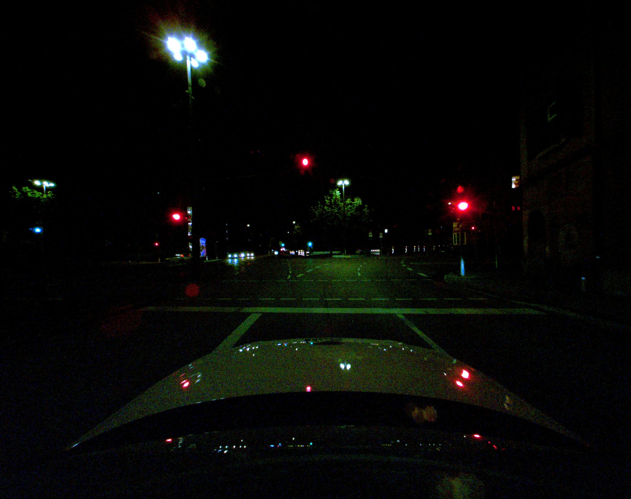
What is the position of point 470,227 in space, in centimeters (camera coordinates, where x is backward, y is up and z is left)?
(-2902, 246, -1854)

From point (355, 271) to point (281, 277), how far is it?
5.01 m

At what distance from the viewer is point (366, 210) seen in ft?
144

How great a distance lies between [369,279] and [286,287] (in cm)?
414

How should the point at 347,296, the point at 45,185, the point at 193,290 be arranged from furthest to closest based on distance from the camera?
the point at 45,185 → the point at 193,290 → the point at 347,296

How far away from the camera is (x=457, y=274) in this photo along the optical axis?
11493 millimetres

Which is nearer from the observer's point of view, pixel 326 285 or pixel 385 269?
pixel 326 285

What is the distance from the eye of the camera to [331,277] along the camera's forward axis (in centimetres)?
1247

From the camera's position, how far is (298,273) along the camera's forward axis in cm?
1502

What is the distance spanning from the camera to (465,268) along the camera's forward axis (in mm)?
14926

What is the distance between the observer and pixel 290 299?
7255 mm

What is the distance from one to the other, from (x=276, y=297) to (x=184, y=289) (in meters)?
4.58

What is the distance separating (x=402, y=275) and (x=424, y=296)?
5.28 metres

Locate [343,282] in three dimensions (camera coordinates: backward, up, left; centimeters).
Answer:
(-1046, -151, -105)

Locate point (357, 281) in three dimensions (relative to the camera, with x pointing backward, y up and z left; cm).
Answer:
(-1066, -150, -171)

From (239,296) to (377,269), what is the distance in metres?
10.6

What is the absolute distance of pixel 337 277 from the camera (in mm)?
12323

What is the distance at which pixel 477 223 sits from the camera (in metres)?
28.6

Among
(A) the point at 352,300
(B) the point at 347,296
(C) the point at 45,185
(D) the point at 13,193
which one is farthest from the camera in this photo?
(C) the point at 45,185

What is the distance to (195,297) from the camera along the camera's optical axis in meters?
7.98

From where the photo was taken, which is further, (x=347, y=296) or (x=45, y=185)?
(x=45, y=185)

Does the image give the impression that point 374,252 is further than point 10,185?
Yes

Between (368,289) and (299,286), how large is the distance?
9.41ft
